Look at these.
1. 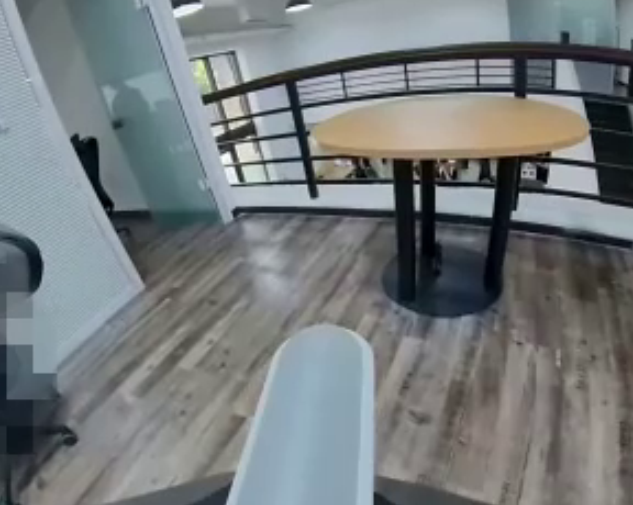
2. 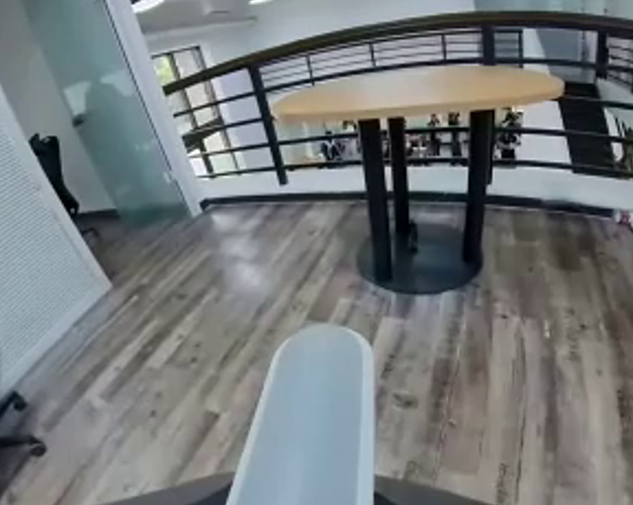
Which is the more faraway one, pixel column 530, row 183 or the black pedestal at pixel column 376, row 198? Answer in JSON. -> {"result": "pixel column 530, row 183"}
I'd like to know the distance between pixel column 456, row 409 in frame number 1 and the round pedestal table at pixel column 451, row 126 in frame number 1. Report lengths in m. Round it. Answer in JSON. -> {"result_m": 0.9}
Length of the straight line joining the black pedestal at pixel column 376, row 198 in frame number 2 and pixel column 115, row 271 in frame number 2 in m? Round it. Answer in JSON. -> {"result_m": 1.8}
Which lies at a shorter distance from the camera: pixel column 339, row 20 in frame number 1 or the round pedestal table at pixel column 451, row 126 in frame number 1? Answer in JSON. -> {"result": "round pedestal table at pixel column 451, row 126 in frame number 1"}
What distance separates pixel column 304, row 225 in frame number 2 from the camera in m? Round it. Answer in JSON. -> {"result_m": 1.9}
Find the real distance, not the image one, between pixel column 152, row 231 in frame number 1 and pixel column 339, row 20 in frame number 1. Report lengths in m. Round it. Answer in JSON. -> {"result_m": 5.9}
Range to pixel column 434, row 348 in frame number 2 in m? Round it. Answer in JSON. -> {"result_m": 1.1}
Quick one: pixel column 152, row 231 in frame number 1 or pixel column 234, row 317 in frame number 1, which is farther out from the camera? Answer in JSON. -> {"result": "pixel column 152, row 231 in frame number 1"}
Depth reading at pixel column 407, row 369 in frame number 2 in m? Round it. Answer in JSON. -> {"result_m": 1.0}
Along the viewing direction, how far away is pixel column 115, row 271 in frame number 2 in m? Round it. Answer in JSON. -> {"result_m": 2.0}
